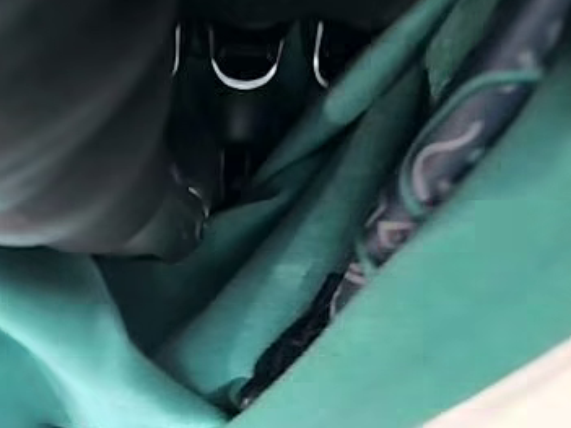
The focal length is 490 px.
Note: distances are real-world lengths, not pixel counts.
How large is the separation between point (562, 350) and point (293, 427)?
0.260 feet

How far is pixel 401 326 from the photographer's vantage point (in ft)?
0.303

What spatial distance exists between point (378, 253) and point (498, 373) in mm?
36

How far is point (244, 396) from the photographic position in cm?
10.2

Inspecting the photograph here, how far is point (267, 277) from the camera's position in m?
0.099

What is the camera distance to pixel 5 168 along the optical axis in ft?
0.192

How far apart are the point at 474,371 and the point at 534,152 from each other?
44mm

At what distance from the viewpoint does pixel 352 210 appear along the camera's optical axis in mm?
99

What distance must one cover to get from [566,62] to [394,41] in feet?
0.083

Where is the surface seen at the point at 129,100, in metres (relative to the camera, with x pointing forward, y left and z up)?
(0.065, 0.021, 0.015)

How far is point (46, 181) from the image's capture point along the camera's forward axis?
2.49 inches

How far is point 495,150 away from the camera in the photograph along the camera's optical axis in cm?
8.5

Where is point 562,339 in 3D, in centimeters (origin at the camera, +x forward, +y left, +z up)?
(10.0, -5.2, -2.4)

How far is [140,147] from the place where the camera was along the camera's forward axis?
0.072m

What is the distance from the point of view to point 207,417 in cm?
9.8

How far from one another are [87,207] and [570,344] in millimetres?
127

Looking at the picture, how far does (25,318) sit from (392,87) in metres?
0.076

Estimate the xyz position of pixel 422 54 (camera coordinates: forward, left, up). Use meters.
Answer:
(0.095, -0.023, 0.027)
